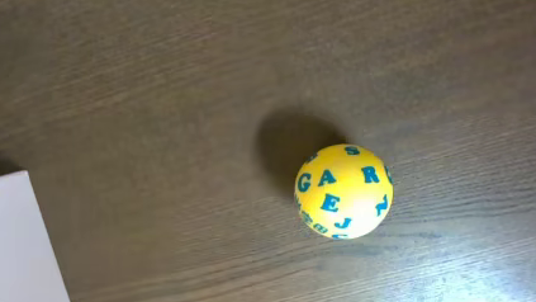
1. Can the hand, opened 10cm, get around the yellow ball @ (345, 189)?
Yes
